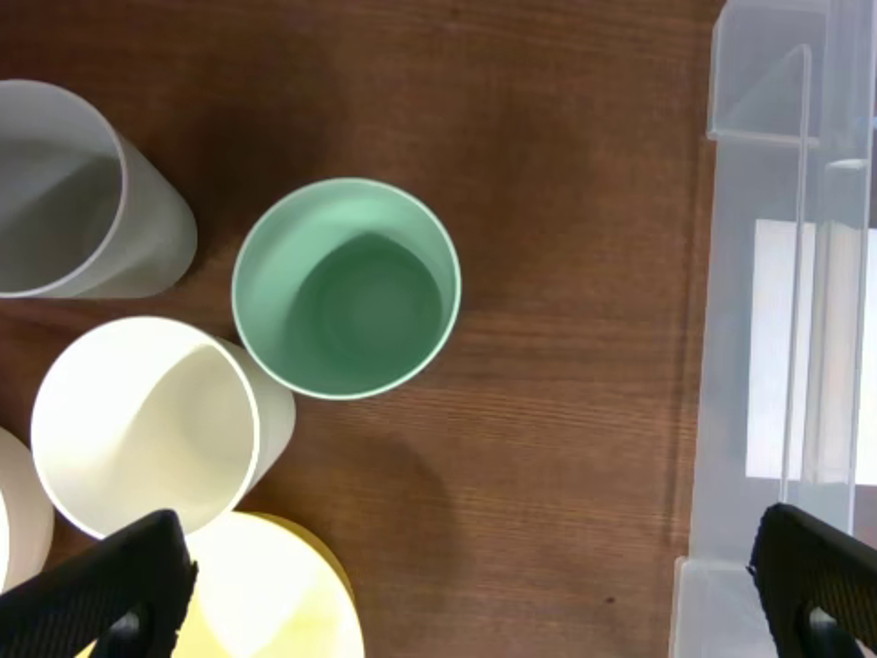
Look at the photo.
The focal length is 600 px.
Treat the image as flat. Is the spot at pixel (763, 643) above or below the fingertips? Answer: below
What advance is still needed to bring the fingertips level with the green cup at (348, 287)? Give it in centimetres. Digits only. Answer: 19.3
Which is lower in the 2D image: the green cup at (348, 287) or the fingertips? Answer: the fingertips
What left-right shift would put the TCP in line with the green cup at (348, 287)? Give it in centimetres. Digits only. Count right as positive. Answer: -6.2
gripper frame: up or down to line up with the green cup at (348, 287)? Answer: down
